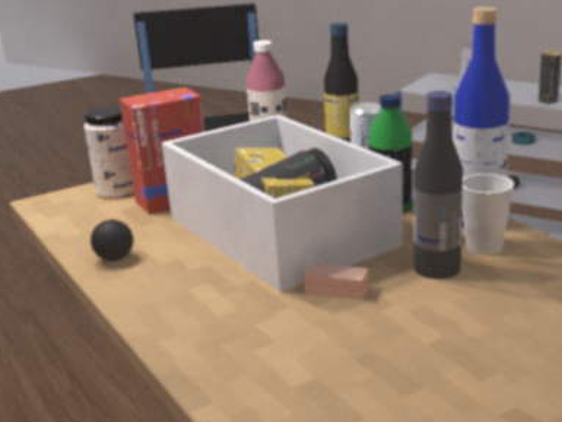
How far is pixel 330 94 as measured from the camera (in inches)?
55.33

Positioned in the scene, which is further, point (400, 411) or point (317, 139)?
point (317, 139)

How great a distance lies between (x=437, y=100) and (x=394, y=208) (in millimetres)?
190

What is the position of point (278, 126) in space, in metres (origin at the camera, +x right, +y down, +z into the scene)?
(-0.004, -0.133, 1.292)

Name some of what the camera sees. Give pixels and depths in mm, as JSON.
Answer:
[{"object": "jar", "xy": [108, 152], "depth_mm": 1305}, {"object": "bottle", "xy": [340, 85], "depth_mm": 1392}, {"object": "box", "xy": [149, 136], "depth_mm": 1229}, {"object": "block", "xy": [336, 281], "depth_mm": 985}]

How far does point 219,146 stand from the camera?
1.249 metres

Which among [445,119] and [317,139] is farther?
[317,139]

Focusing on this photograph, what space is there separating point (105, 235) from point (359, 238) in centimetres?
33.4

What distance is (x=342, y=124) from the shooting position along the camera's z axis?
4.655ft

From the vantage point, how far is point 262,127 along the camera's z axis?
1280mm

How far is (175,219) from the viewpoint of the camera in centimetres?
124.0

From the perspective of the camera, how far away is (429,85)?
234.6cm

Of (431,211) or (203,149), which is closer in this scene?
(431,211)

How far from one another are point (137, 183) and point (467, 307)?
57.2 cm

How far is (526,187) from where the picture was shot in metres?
2.315

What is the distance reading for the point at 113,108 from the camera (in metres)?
1.324

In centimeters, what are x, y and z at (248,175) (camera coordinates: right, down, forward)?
(-4.3, -4.7, 111.0)

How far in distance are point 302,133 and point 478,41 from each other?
305mm
